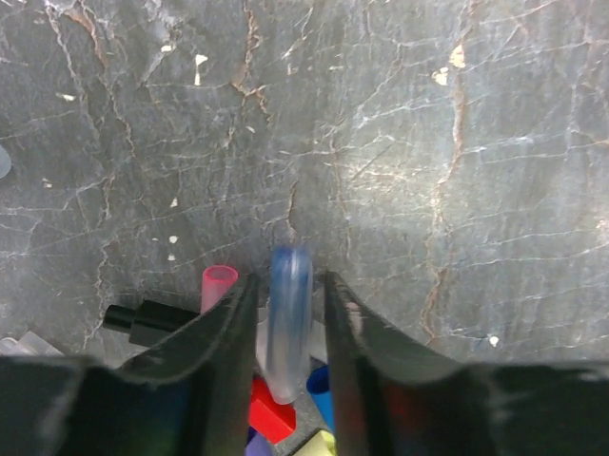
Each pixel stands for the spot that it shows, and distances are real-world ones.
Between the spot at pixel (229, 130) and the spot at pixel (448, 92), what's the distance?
7.1 cm.
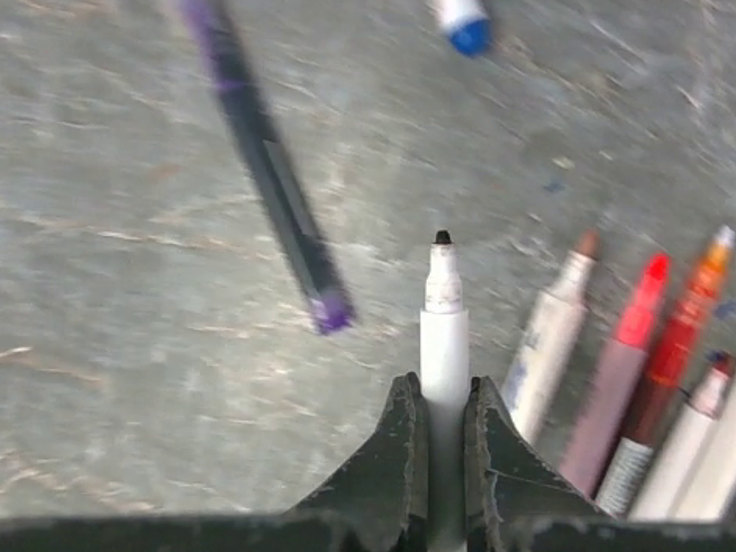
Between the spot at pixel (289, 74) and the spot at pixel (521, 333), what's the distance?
10.1 cm.
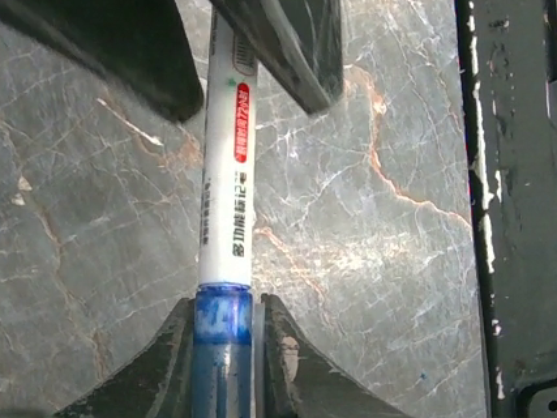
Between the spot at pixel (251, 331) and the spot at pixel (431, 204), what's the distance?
19.3 cm.
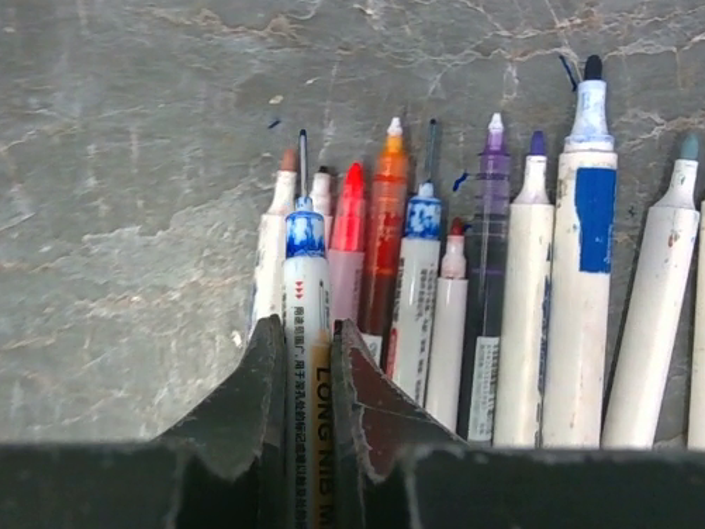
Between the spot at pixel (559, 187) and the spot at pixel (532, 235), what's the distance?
1.5 cm.
